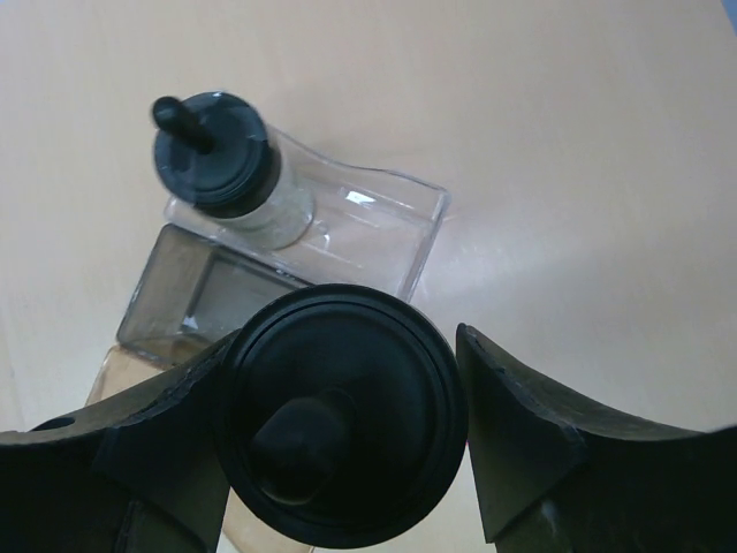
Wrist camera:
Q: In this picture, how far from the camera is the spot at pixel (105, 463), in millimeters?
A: About 65 mm.
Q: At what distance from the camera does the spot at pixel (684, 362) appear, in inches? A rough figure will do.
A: Close to 12 in.
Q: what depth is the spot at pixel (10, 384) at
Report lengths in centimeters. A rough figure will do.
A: It's roughly 34 cm from the lens.
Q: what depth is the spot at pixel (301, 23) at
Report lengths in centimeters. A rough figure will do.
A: Maybe 35 cm.
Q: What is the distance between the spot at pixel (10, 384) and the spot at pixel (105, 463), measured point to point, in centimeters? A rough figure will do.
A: That's roughly 36 cm.
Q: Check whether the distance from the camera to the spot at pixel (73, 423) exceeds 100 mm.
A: nope
